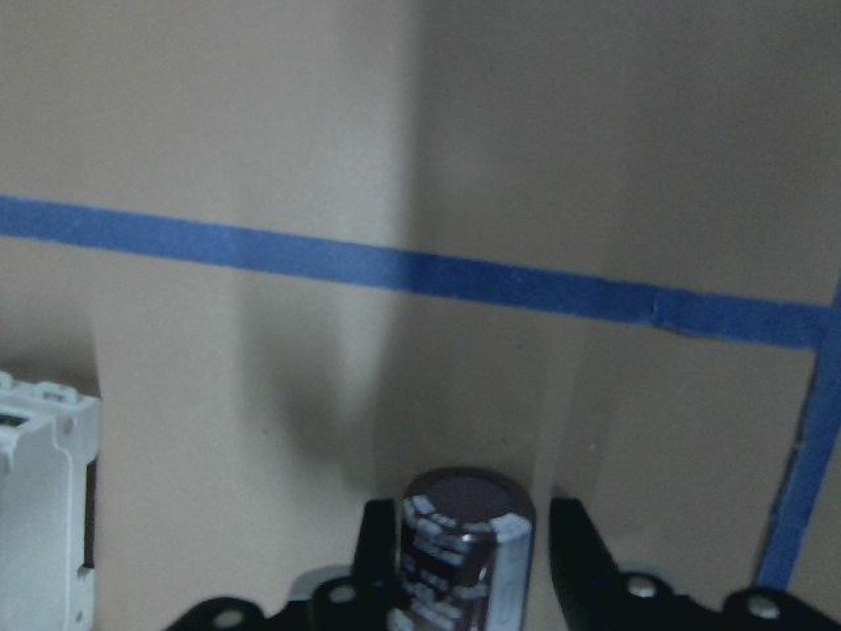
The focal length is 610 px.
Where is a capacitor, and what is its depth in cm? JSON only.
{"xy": [468, 518], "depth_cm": 13.7}
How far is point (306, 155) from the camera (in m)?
0.141
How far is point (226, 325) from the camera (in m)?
0.153
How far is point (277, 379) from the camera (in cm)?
15.5
